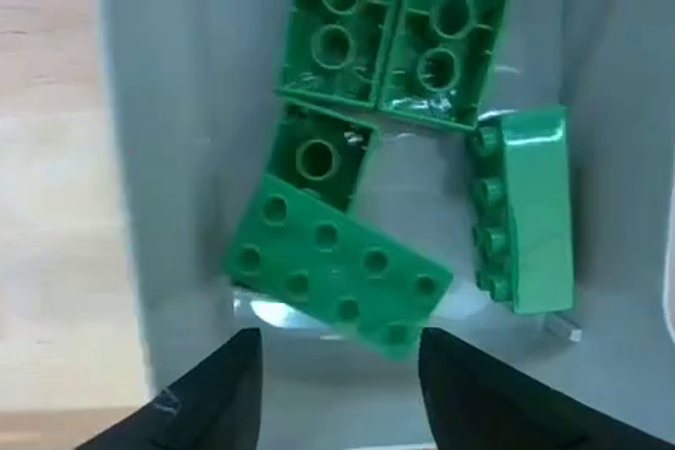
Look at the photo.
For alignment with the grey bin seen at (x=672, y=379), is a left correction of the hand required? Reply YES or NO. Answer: NO
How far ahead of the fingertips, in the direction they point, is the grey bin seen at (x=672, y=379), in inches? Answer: 0.9
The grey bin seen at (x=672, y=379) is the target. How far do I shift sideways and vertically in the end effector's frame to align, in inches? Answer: right: 3.7, down: 0.9
